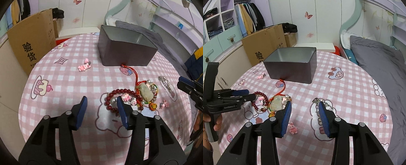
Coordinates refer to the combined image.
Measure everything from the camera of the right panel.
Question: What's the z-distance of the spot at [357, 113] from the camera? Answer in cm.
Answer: 15.0 centimeters.

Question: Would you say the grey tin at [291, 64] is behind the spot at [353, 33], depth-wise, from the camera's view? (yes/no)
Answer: No.

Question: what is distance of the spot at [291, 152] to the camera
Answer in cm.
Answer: 11.4 centimeters.

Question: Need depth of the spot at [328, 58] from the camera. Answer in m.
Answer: 0.310 meters.

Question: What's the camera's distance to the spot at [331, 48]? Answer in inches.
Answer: 43.4 inches.

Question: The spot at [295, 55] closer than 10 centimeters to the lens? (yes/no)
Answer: No.

